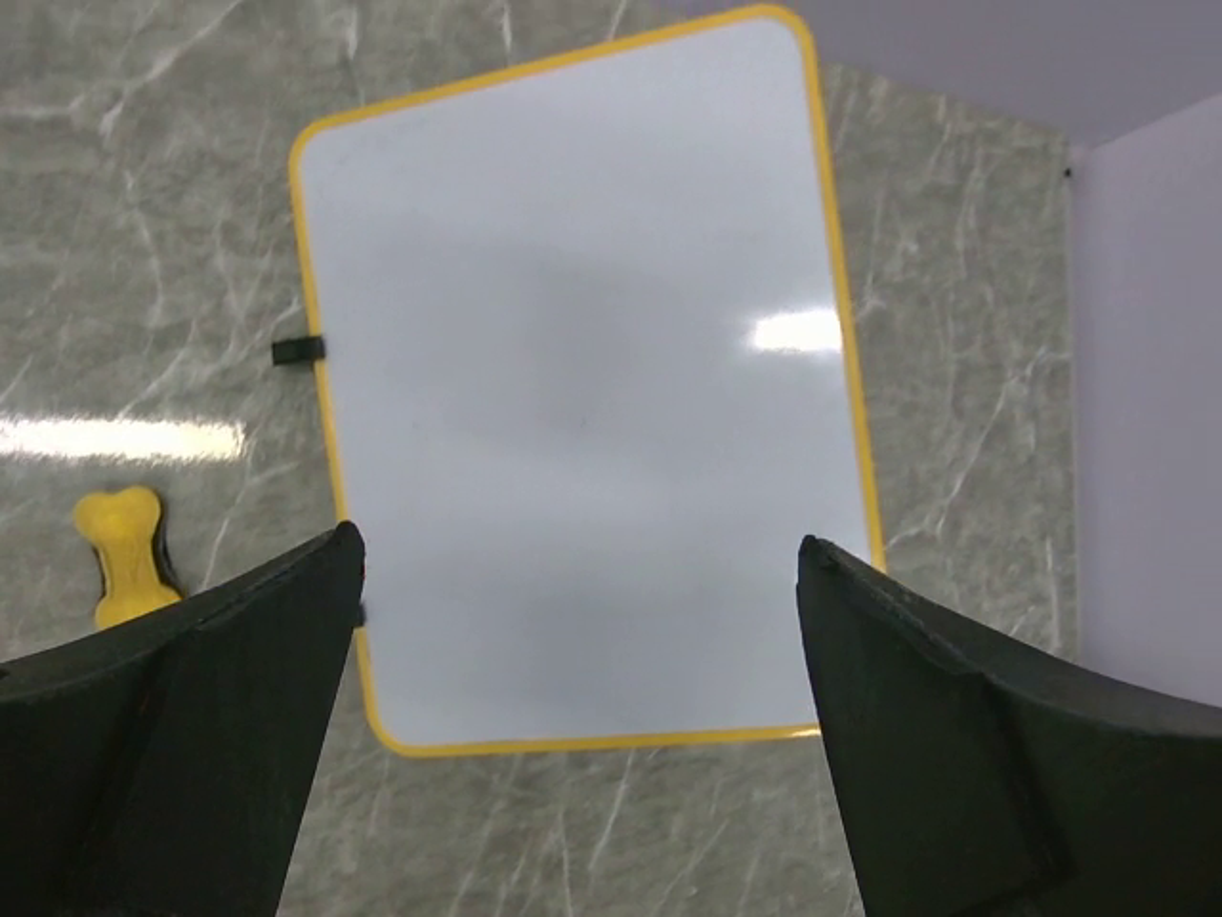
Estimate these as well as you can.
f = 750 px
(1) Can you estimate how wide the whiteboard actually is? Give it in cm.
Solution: roughly 27.6cm
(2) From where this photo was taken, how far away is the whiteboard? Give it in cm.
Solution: roughly 37.8cm
